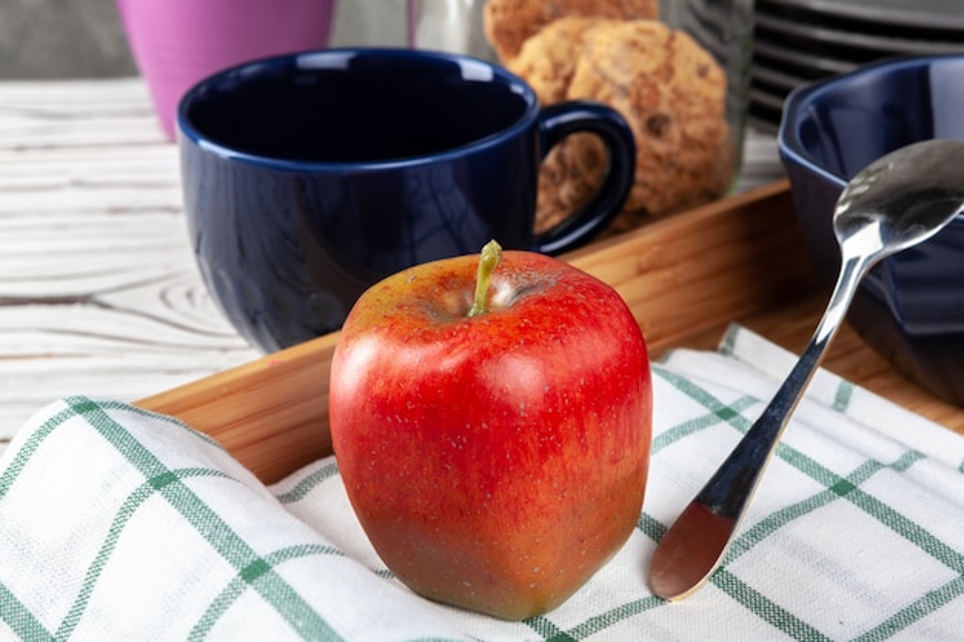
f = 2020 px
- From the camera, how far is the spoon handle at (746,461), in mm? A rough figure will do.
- 499 mm.
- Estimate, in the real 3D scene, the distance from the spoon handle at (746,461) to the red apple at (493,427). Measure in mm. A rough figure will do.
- 80 mm.
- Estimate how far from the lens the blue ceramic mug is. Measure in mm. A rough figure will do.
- 550 mm.
